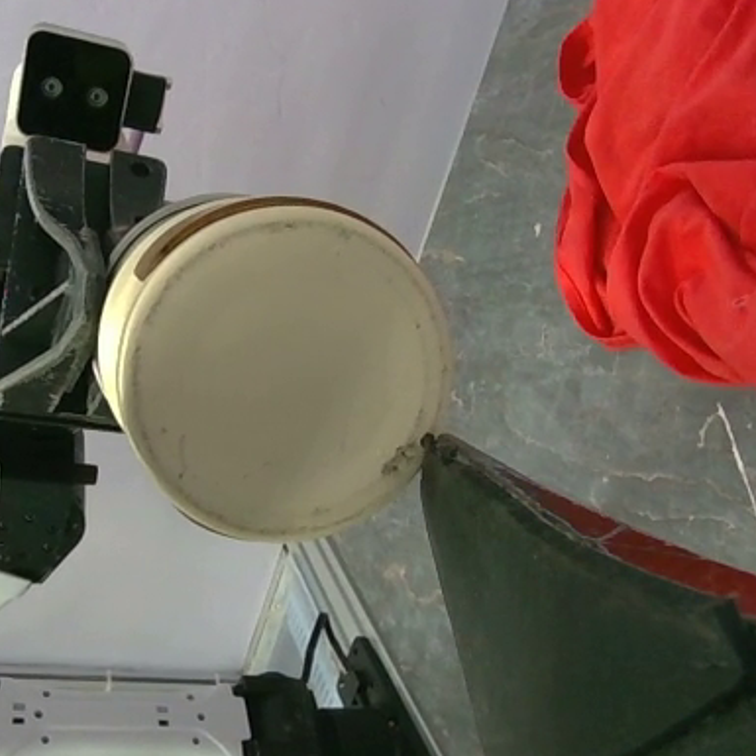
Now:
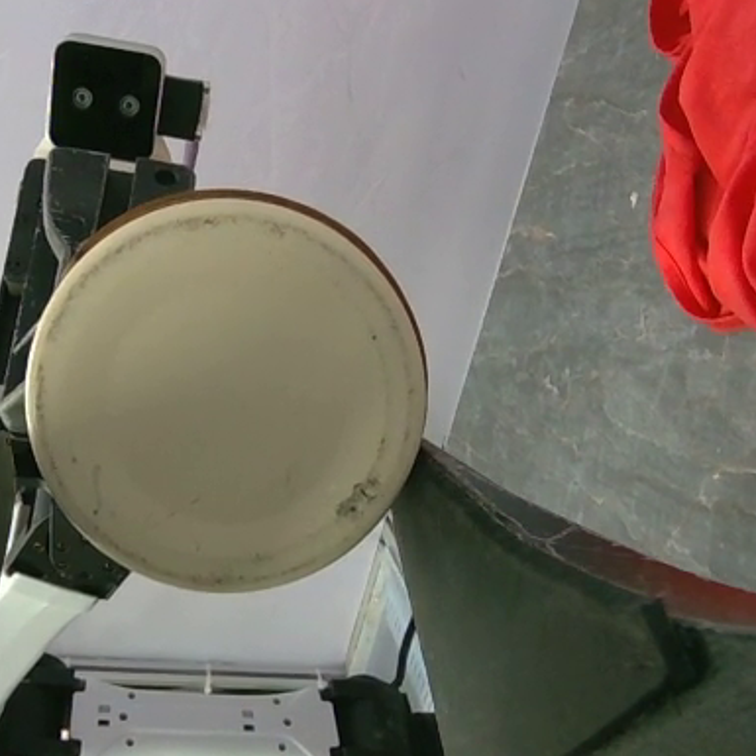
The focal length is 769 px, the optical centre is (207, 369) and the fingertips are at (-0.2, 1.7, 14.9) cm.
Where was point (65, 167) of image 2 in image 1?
[45, 156]
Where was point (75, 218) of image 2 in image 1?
[64, 207]
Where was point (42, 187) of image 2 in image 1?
[22, 174]
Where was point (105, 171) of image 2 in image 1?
[83, 161]
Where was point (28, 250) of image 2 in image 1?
[9, 235]
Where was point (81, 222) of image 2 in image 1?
[70, 211]
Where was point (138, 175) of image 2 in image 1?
[114, 166]
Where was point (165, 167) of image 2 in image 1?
[139, 160]
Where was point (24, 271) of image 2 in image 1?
[6, 256]
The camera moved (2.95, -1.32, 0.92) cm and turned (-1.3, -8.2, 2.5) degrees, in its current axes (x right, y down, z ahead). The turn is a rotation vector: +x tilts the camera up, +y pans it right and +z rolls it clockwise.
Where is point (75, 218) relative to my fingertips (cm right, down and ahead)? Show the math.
Same point in image 1: (64, 207)
Lens distortion: small
Without the rotation = (64, 207) rotated by (1.3, 8.2, -2.5) degrees = (168, 195)
Disparity in x = 168 - 75 = 93 px
Pixels from centre = 168 - 207 = -39 px
Depth = (focal length * move right - pixels from centre * move ahead) / disparity = (769 * 2.95 - (-39) * 0.92) / 93 = (2268.55 - (-35.88)) / 93 = 2304.43 / 93 = 24.8 cm
Right of the camera = (x - centre x) * depth / focal length = (75 - 207) * 24.8 / 769 = -4.3 cm
Down from the camera = (y - centre y) * depth / focal length = (218 - 369) * 24.8 / 769 = -4.9 cm
Offset = (right, down, depth) - fingertips = (-4.3, -4.9, 24.8) - (-0.2, 1.7, 14.9) = (-4.1, -6.6, 9.9) cm
Between the fingers? no
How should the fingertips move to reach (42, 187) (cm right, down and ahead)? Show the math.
Same point in image 1: (22, 174)
Lens distortion: small
Without the rotation = (22, 174) rotated by (1.3, 8.2, -2.5) degrees = (126, 166)
Disparity in x = 126 - 42 = 84 px
Pixels from centre = 126 - 207 = -81 px
Depth = (focal length * move right - pixels from centre * move ahead) / disparity = (769 * 2.95 - (-81) * 0.92) / 84 = (2268.55 - (-74.52)) / 84 = 2343.07 / 84 = 27.9 cm
Right of the camera = (x - centre x) * depth / focal length = (42 - 207) * 27.9 / 769 = -6.0 cm
Down from the camera = (y - centre y) * depth / focal length = (187 - 369) * 27.9 / 769 = -6.6 cm
Offset = (right, down, depth) - fingertips = (-6.0, -6.6, 27.9) - (-0.2, 1.7, 14.9) = (-5.8, -8.3, 13.0) cm
Between the fingers? no
